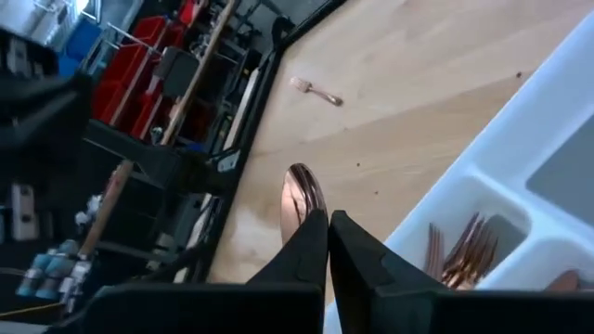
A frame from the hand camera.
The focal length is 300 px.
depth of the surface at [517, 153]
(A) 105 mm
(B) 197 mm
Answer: (B)
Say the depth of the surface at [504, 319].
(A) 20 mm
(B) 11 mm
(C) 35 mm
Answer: (C)
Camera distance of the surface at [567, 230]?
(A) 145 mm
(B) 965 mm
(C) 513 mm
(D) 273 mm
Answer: (A)
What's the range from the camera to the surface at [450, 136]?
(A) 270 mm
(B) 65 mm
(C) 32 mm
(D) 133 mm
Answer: (A)
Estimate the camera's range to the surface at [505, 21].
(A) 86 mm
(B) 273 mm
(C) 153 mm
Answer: (B)
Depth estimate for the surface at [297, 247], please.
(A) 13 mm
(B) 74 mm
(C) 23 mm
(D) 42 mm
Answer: (B)
